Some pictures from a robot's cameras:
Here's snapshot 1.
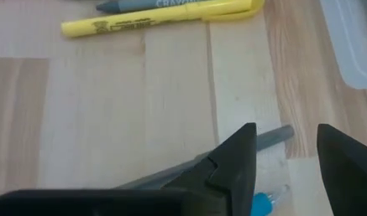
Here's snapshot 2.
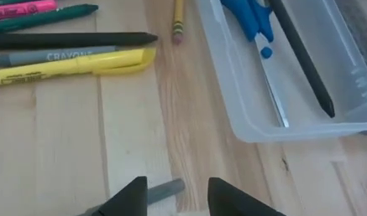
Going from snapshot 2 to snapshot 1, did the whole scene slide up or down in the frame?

Up

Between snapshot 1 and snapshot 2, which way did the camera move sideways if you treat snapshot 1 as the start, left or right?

Right

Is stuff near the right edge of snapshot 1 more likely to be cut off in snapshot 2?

No

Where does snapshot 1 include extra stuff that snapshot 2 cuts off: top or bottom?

Bottom

